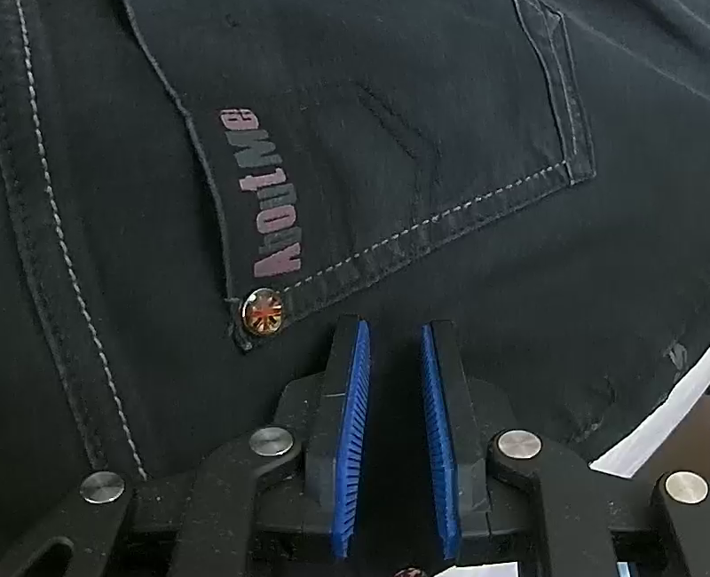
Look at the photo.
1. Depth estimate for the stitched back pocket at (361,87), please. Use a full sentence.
Looking through the camera, the stitched back pocket at (361,87) is about 136 millimeters away.
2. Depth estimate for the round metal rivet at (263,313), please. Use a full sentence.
Looking through the camera, the round metal rivet at (263,313) is about 120 millimeters away.
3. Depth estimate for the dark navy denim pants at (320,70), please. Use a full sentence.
Looking through the camera, the dark navy denim pants at (320,70) is about 132 millimeters away.
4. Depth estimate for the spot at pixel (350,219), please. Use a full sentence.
Looking through the camera, the spot at pixel (350,219) is about 131 millimeters away.
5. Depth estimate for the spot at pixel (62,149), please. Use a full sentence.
Looking through the camera, the spot at pixel (62,149) is about 105 millimeters away.
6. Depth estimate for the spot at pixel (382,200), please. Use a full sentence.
Looking through the camera, the spot at pixel (382,200) is about 135 millimeters away.
